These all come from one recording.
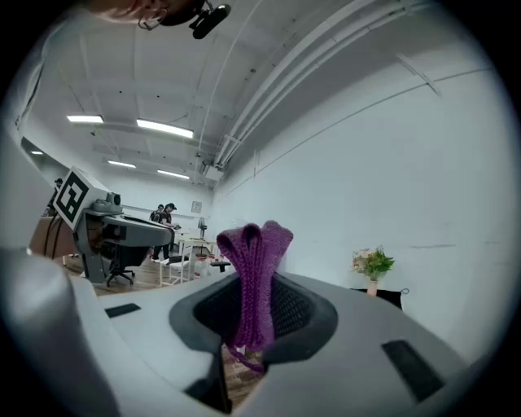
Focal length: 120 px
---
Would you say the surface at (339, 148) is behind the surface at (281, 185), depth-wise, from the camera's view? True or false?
false

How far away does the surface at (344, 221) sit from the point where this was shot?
~0.82 m

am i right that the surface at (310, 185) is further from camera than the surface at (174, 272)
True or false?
false

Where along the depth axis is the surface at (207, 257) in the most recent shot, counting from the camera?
~2.24 m

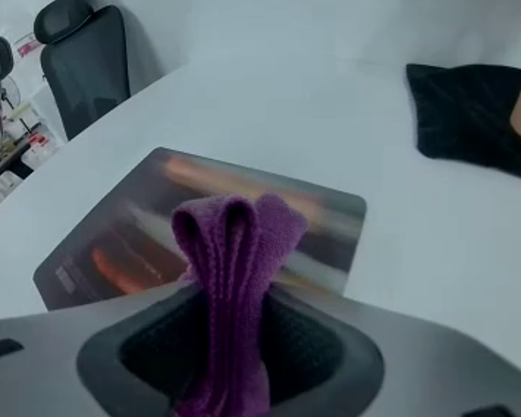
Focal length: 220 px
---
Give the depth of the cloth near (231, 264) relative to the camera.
~0.10 m

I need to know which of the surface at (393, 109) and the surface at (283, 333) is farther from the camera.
the surface at (393, 109)

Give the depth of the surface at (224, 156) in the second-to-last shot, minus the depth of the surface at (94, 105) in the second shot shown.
2.18 m

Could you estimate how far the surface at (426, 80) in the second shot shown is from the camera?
~0.22 m

